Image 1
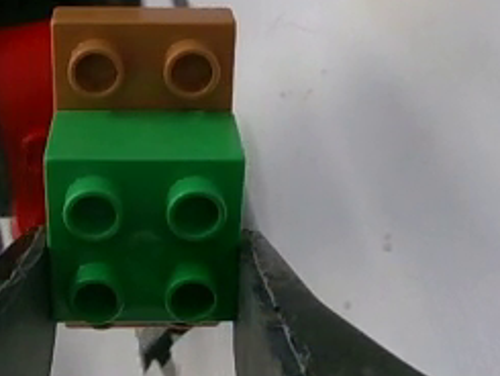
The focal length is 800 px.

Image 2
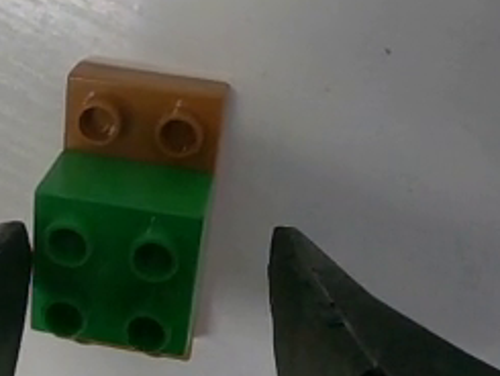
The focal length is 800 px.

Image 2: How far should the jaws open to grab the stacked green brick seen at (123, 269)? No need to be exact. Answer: 0.03 m
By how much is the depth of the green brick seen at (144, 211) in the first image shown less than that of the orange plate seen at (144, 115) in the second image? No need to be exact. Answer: 0.03 m
